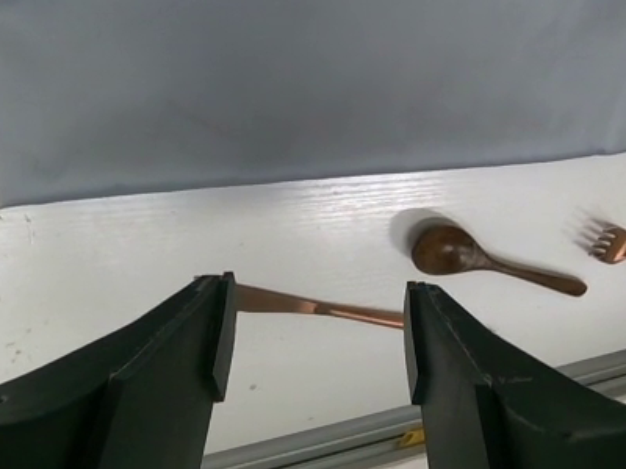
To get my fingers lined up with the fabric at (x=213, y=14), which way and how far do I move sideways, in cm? Looks like 4.8 cm to the left.
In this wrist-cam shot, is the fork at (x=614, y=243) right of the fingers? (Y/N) Y
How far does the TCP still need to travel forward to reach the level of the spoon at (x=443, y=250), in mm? 129 mm from the fingertips.
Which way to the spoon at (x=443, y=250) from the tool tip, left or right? The answer is right.
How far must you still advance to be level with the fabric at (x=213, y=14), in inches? Still 5.7 in.
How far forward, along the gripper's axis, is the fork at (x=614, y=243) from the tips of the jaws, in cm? About 17.7 cm along the axis.
